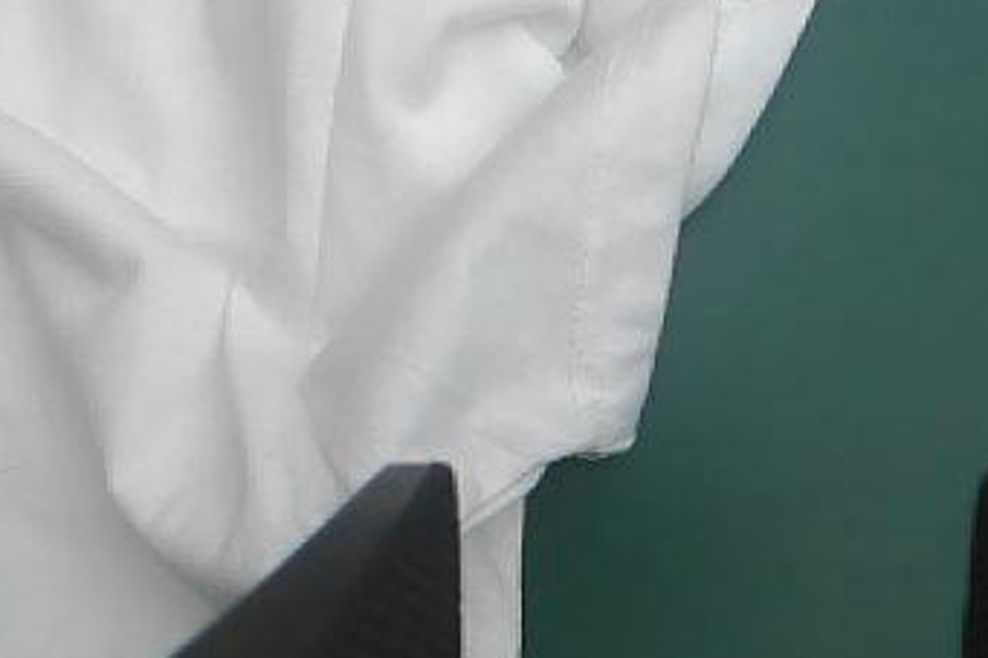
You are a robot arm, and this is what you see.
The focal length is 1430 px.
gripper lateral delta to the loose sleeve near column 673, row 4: left: 0.7 centimeters
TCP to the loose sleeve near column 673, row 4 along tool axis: 19.0 centimeters
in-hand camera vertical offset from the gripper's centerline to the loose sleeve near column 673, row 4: up: 0.5 centimeters
